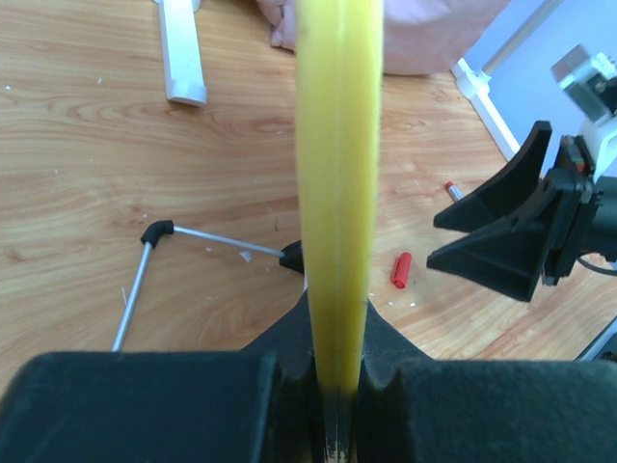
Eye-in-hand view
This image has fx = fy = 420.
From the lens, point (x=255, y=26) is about 52 centimeters away.
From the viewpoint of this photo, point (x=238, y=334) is 29 centimeters away.
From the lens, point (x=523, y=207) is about 27 centimeters away.
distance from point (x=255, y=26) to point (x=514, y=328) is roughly 47 centimeters
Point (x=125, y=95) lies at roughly 36 centimeters from the camera.
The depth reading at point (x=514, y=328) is 44 centimeters.
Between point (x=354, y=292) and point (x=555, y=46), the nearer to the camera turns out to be point (x=354, y=292).
